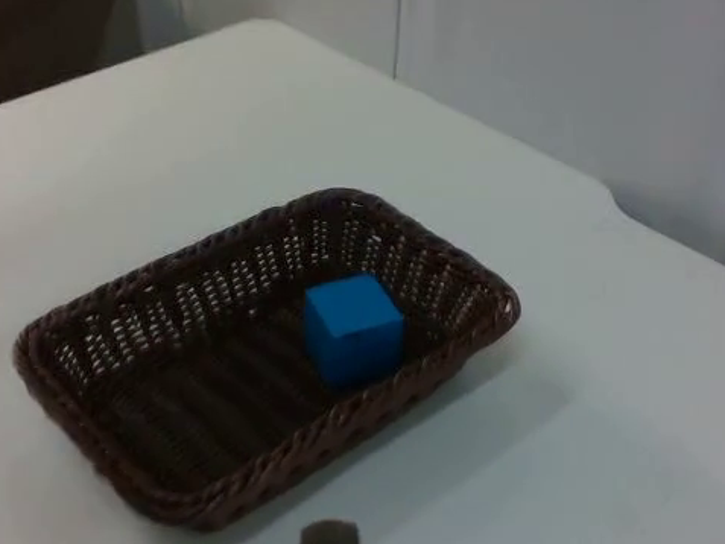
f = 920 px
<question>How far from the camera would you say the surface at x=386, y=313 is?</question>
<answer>The surface at x=386, y=313 sits about 59.9 cm away.</answer>
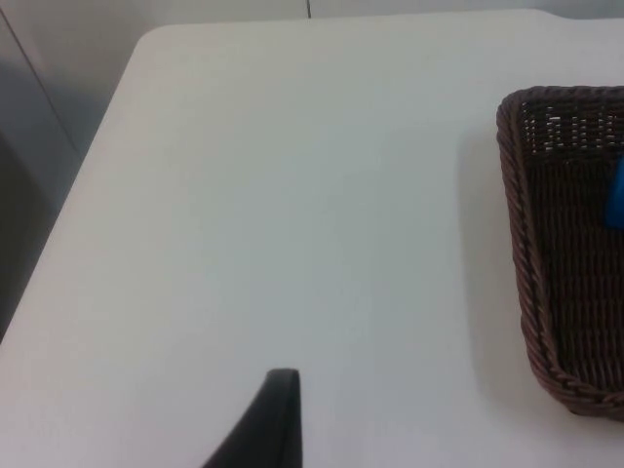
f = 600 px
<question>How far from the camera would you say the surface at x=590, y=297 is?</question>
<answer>The surface at x=590, y=297 sits about 45.4 cm away.</answer>
